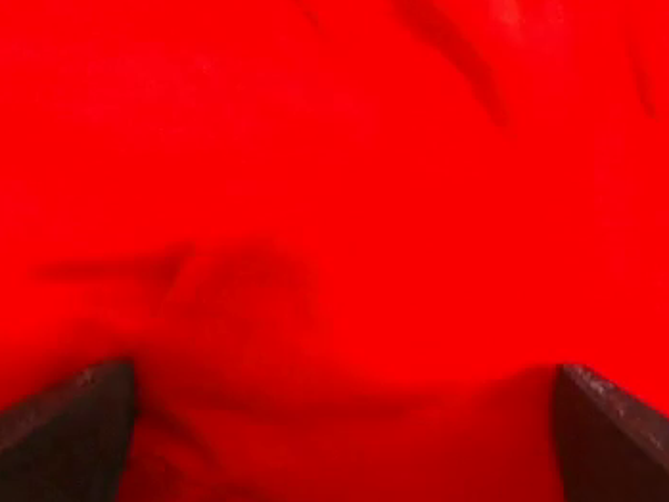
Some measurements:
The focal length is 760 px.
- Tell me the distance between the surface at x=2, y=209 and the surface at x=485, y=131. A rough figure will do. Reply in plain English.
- 0.09 m
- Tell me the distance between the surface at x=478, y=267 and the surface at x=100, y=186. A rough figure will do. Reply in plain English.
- 0.07 m
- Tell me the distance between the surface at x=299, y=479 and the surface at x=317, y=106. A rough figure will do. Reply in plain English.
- 0.07 m
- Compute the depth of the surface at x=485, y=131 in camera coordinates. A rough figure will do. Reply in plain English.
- Somewhere near 0.15 m.
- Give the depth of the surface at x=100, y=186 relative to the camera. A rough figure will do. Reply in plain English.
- Close to 0.14 m.
